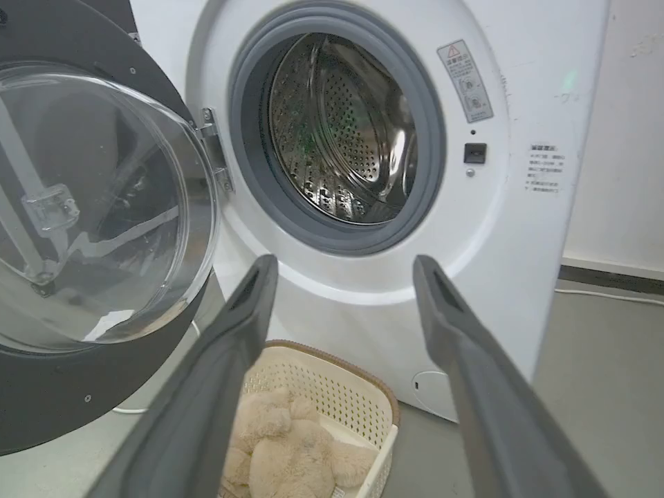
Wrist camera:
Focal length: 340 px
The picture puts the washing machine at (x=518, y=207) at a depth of 0.350 m.
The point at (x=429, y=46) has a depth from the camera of 0.339 m.
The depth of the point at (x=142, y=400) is 0.721 m.
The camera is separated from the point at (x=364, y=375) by 0.532 m.
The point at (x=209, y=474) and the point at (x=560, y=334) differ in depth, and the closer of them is the point at (x=209, y=474).
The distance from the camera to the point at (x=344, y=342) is 0.617 m.
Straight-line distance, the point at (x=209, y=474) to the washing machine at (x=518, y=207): 0.369 m.
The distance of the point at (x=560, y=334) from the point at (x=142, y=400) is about 0.919 m.
